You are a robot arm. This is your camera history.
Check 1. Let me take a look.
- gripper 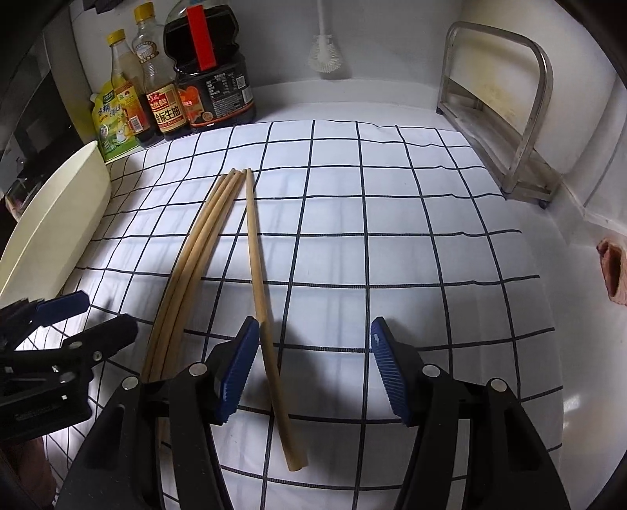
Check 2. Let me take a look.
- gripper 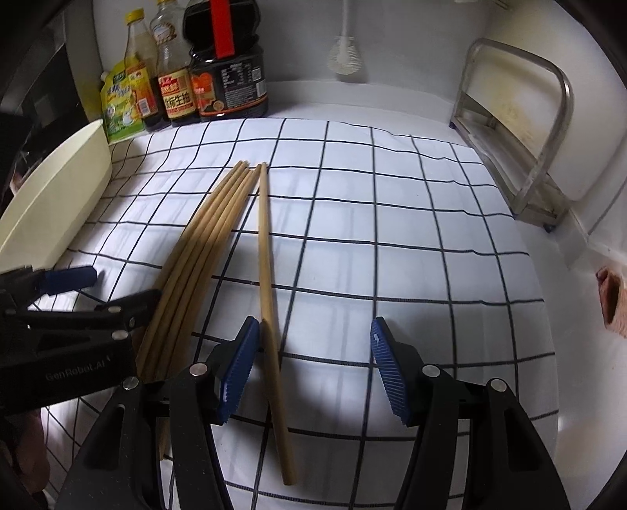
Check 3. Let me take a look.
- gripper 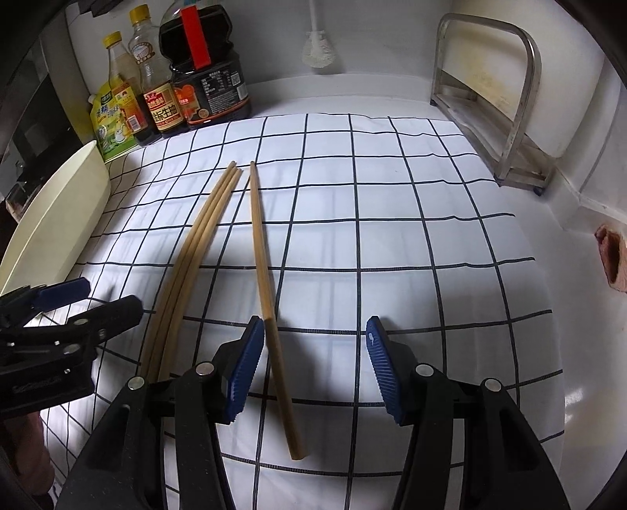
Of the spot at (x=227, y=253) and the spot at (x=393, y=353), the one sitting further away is the spot at (x=227, y=253).
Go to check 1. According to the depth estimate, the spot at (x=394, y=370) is 3 inches from the camera.
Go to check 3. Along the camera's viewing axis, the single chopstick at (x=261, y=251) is 6 inches out.
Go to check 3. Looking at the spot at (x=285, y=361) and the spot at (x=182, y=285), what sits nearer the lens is the spot at (x=285, y=361).
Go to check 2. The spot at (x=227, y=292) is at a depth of 6 inches.
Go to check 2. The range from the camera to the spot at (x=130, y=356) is 3 inches.
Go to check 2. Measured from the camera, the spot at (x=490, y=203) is 6 inches away.
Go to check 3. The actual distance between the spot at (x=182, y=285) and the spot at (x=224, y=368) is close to 4 inches.
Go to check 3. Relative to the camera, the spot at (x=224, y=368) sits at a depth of 3 inches.
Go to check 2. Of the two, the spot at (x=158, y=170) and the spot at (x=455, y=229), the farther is the spot at (x=158, y=170).
